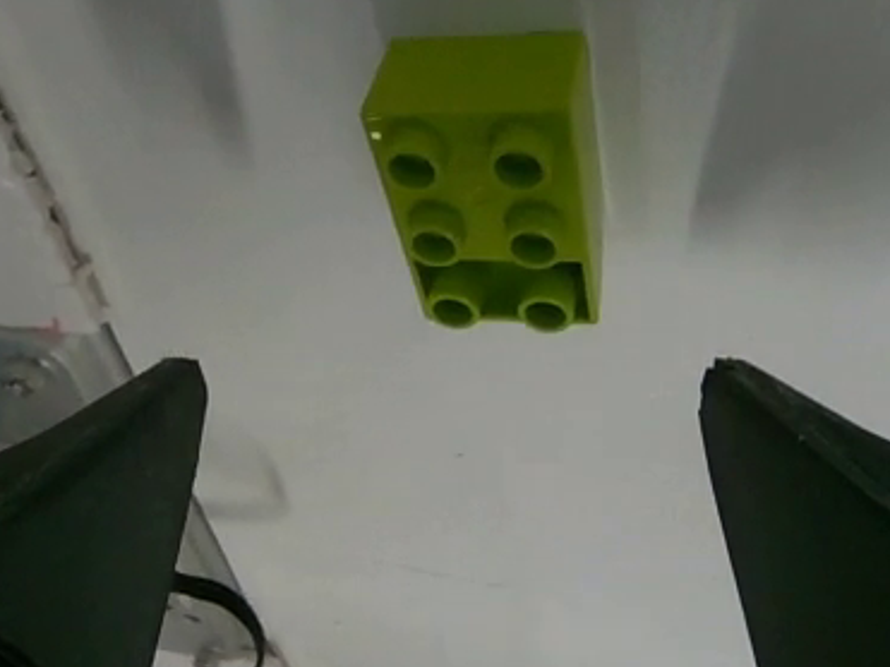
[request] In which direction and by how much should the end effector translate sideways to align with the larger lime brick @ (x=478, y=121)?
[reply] 0.005 m to the right
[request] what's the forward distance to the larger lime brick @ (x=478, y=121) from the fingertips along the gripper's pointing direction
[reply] 0.020 m
